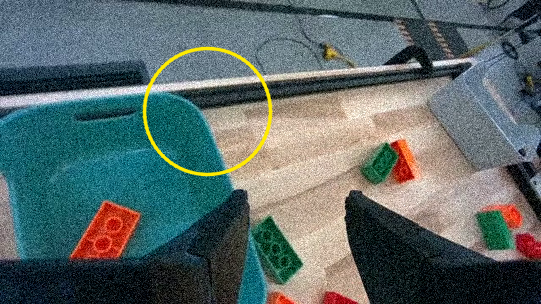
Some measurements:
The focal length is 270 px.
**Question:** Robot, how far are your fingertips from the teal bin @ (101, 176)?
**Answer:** That's about 226 mm.

